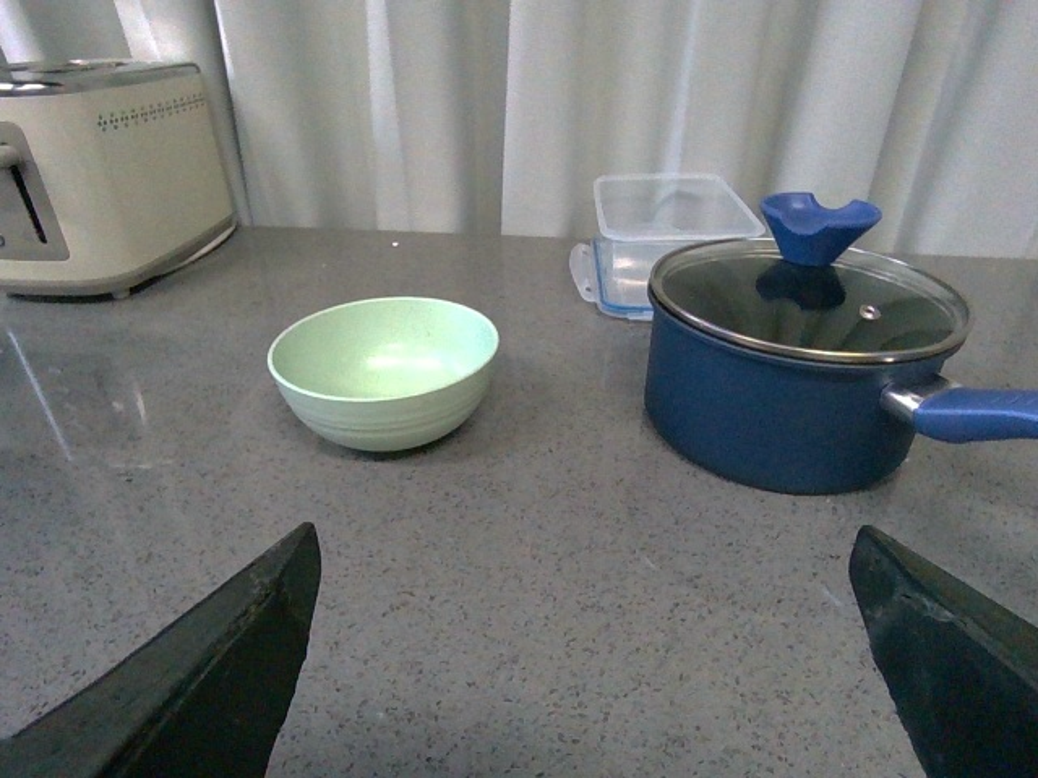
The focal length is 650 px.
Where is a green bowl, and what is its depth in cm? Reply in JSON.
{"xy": [383, 373], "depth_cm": 42.6}
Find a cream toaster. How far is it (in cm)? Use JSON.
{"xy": [114, 182], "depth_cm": 53.6}
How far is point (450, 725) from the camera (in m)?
0.23
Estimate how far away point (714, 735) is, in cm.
22.7
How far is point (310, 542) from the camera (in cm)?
9.6
